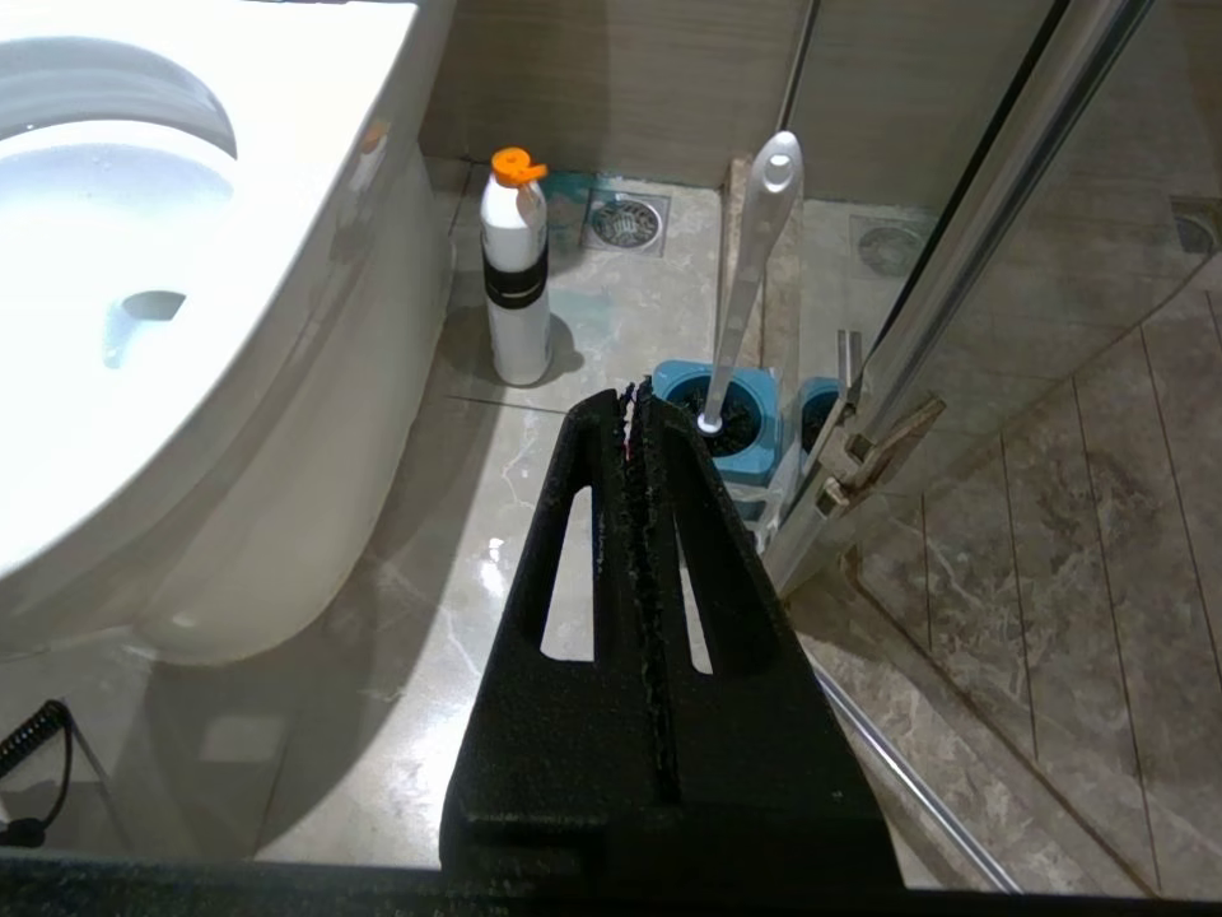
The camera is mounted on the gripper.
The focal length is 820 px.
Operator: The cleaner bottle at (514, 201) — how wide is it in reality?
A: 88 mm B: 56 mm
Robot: B
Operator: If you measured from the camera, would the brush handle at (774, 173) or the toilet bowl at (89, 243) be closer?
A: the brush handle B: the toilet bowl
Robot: A
